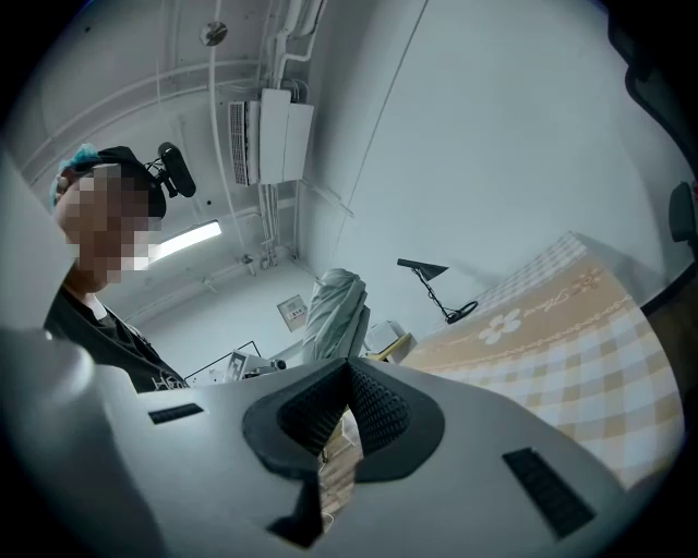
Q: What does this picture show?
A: A fisheye view from a gripper shows a person with a blurred face wearing head-mounted gear at the left, a checked cloth at the right, and a pale room with pipes along the ceiling.
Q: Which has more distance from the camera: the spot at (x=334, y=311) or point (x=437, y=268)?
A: point (x=437, y=268)
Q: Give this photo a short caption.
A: Gripper's wide-angle view of a room
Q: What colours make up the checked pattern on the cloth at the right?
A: Tan and white
